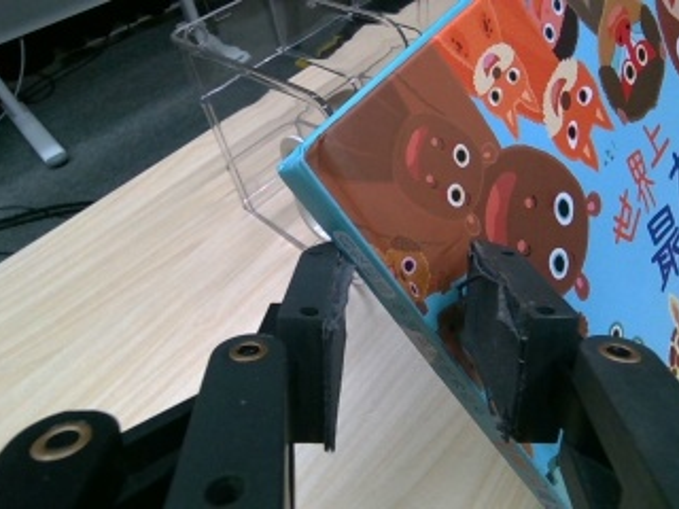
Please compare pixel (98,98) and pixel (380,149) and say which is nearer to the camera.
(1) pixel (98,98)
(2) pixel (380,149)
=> (2) pixel (380,149)
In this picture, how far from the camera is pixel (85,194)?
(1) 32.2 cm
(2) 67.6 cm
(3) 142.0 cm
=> (3) 142.0 cm
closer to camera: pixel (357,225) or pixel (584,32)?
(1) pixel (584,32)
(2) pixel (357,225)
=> (2) pixel (357,225)
